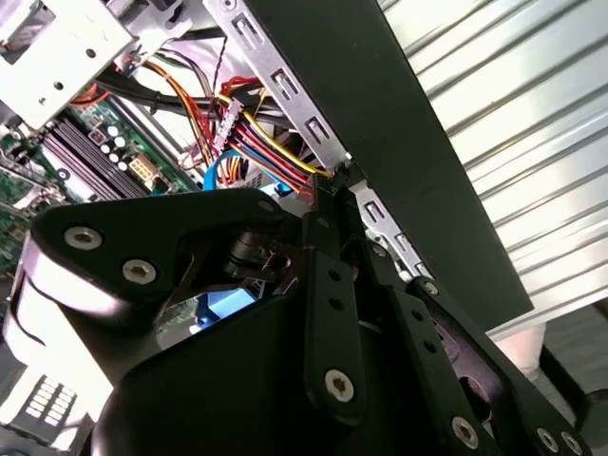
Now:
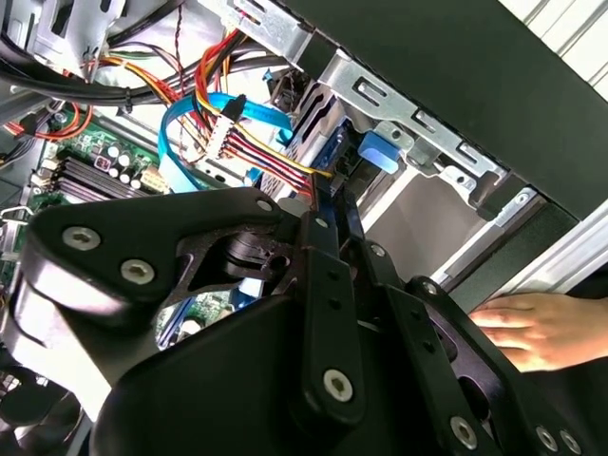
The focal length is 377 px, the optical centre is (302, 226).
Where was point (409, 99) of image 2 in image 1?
[398, 225]
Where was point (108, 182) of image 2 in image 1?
[94, 154]
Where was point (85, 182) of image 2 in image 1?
[72, 147]
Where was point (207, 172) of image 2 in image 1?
[191, 176]
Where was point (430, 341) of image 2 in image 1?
on the gripper
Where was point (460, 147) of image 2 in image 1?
[417, 265]
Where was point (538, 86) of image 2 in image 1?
[479, 248]
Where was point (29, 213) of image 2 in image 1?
[2, 156]
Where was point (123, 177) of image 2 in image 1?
[112, 156]
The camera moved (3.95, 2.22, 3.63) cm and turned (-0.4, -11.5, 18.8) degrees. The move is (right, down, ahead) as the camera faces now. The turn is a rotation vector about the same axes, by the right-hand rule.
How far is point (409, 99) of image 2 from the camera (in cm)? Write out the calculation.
Match in image 1: (398, 225)
Lens distortion: small
Without the rotation = (398, 225) rotated by (0.4, 11.5, -18.8) degrees = (476, 176)
Shift in y = 176 − 99 = 77 px
Pixels from centre = 176 − 226 = -50 px
Depth = (focal length × move down − pixels from centre × move ahead) / shift = (377 × 2.22 − (-50) × 3.63) / 77 = (836.94 − (-181.5)) / 77 = 1018.44 / 77 = 13.2 cm
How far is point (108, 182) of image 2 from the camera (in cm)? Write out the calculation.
Match in image 1: (94, 154)
Lens distortion: small
Without the rotation = (94, 154) rotated by (0.4, 11.5, -18.8) degrees = (172, 211)
Shift in x = 172 − 108 = 64 px
Pixels from centre = 172 − 302 = -130 px
Depth = (focal length × move right − pixels from centre × move ahead) / shift = (377 × 3.95 − (-130) × 3.63) / 64 = (1489.15 − (-471.9)) / 64 = 1961.05 / 64 = 30.6 cm
